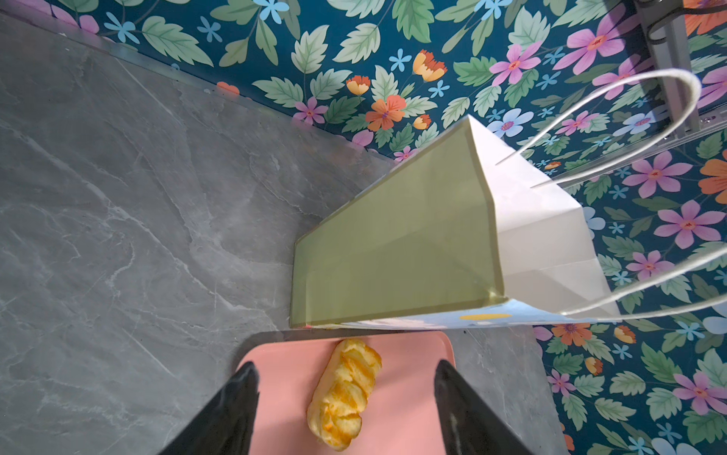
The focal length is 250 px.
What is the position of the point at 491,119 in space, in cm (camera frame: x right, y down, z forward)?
(28.9, -20.9, 51.1)

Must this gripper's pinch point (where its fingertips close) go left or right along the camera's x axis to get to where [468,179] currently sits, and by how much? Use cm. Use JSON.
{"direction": "right", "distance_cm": 7.2}

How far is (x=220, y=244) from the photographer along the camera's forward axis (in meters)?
0.31

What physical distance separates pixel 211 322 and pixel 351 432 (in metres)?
0.19

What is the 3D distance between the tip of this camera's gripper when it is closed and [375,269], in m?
0.12

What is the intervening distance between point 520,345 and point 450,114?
1.841ft

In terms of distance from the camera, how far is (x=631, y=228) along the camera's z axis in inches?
24.37

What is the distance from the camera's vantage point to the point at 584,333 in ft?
2.20

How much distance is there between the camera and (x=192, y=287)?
27.8 centimetres

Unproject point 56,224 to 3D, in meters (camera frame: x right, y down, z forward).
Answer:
(-0.269, -0.005, 0.231)

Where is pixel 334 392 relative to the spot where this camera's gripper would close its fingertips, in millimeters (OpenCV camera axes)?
(-16, 124, 198)

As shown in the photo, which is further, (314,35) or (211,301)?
(314,35)

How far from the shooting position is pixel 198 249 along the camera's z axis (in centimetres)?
29.2

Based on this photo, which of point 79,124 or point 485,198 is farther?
point 79,124

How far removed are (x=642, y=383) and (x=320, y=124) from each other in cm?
89.7

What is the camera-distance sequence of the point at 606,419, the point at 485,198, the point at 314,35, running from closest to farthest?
1. the point at 485,198
2. the point at 314,35
3. the point at 606,419

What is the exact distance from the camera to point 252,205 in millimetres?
345

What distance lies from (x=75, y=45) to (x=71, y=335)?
29.5 cm

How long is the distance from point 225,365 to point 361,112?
41.7 centimetres

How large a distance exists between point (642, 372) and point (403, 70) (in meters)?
0.82

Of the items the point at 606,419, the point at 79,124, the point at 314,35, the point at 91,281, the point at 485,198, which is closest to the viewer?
the point at 485,198

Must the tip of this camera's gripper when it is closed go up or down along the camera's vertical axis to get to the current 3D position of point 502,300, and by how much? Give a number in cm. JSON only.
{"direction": "up", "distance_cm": 1.9}

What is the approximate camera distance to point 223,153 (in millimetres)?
343

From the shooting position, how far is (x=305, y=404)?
30.4 centimetres

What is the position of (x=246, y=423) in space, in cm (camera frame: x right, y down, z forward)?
(-2.8, 4.9, 6.9)

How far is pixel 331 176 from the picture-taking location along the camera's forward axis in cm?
44.4
